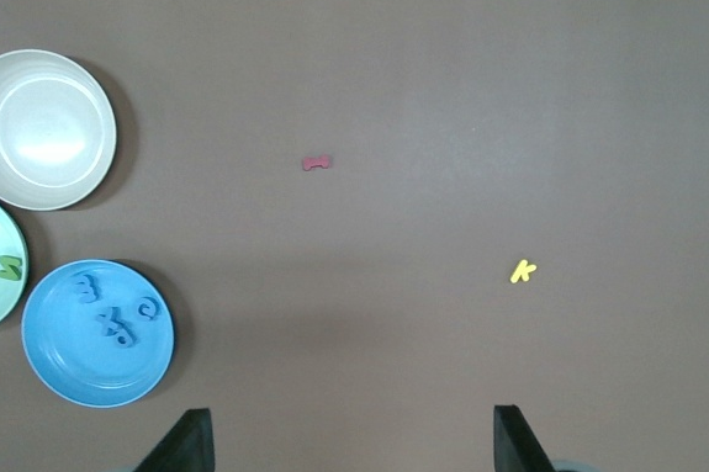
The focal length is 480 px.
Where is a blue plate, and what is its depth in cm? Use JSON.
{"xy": [96, 323], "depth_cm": 63.7}
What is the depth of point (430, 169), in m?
0.619
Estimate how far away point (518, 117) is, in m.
0.610
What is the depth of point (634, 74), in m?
0.603
